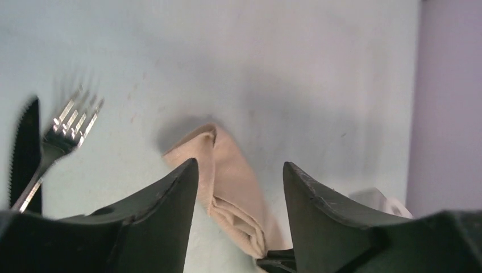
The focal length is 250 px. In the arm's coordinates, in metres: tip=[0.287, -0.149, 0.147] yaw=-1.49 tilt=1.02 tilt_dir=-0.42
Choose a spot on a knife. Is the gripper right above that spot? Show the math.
Knife: pixel (27, 153)
Spot straight below the gripper: (159, 150)
Gap right in the image: about -0.107 m
Gap up in the image: about 0.005 m
Image right, in the arm's axes = (cos(yaw), sin(yaw)) = (cos(-1.49), sin(-1.49)) = (0.081, -0.997)
Image up, in the arm's axes = (-sin(yaw), cos(yaw)) = (0.997, 0.081)
Move = gap right * image right + gap up * image up = -0.107 * (0.081, -0.997) + 0.005 * (0.997, 0.081) = (-0.004, 0.107) m
New position = tip + move = (0.287, -0.149) + (-0.004, 0.107) = (0.283, -0.042) m
Length of the move = sqrt((-0.004)^2 + 0.107^2) = 0.107 m
Lined up (within 0.02 m)? 0.107 >= 0.02, so no
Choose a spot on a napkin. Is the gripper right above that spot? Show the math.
Napkin: pixel (229, 196)
Spot straight below the gripper: (159, 150)
Gap right in the image: about 0.062 m
Gap up in the image: about -0.051 m
Image right, in the arm's axes = (cos(yaw), sin(yaw)) = (cos(-1.49), sin(-1.49)) = (0.081, -0.997)
Image up, in the arm's axes = (-sin(yaw), cos(yaw)) = (0.997, 0.081)
Move = gap right * image right + gap up * image up = 0.062 * (0.081, -0.997) + (-0.051) * (0.997, 0.081) = (-0.046, -0.066) m
New position = tip + move = (0.287, -0.149) + (-0.046, -0.066) = (0.241, -0.215) m
Length of the move = sqrt((-0.046)^2 + (-0.066)^2) = 0.080 m
Lined up (within 0.02 m)? 0.080 >= 0.02, so no
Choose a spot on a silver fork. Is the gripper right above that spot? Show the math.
Silver fork: pixel (66, 135)
Spot straight below the gripper: (159, 150)
Gap right in the image: about -0.082 m
Gap up in the image: about 0.019 m
Image right, in the arm's axes = (cos(yaw), sin(yaw)) = (cos(-1.49), sin(-1.49)) = (0.081, -0.997)
Image up, in the arm's axes = (-sin(yaw), cos(yaw)) = (0.997, 0.081)
Move = gap right * image right + gap up * image up = -0.082 * (0.081, -0.997) + 0.019 * (0.997, 0.081) = (0.012, 0.083) m
New position = tip + move = (0.287, -0.149) + (0.012, 0.083) = (0.299, -0.066) m
Length of the move = sqrt(0.012^2 + 0.083^2) = 0.084 m
Lined up (within 0.02 m)? 0.084 >= 0.02, so no
